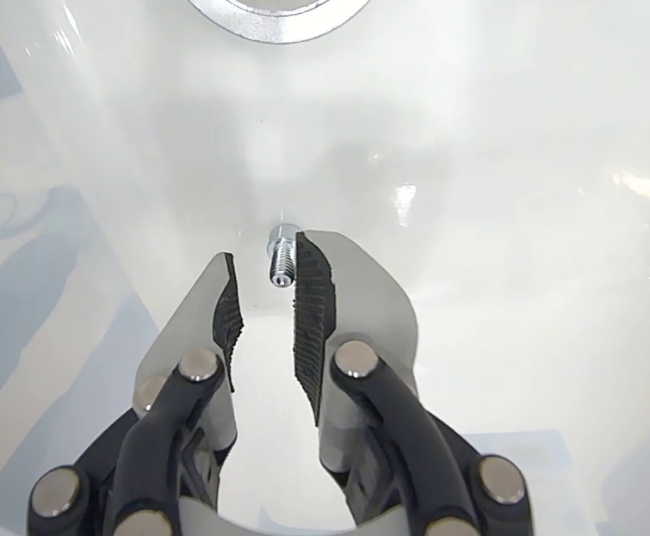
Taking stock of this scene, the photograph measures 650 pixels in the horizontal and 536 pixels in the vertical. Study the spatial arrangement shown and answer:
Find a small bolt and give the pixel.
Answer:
[281,259]

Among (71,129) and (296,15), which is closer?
(296,15)

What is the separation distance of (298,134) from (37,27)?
0.071 meters

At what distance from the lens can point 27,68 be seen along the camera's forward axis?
104 millimetres

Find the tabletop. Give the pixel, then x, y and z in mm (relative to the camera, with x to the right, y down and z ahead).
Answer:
(547,83), at (58, -48, 108)

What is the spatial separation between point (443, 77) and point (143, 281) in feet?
0.410

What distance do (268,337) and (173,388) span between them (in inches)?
3.90

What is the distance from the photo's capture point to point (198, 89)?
10.9 centimetres

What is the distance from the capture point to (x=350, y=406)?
82mm

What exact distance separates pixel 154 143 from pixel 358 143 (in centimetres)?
6.0

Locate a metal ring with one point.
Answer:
[272,22]

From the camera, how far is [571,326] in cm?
17.6

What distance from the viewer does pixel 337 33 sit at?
0.328ft

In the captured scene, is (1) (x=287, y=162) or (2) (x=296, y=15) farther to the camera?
(1) (x=287, y=162)

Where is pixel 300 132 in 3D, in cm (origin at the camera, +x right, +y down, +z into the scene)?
(-0.8, -3.9, 11.8)

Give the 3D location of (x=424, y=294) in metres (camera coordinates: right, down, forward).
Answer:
(0.037, 0.011, 0.163)

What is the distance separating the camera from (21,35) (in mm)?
99

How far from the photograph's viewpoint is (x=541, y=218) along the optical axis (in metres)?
0.138

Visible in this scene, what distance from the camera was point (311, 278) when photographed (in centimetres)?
11.3
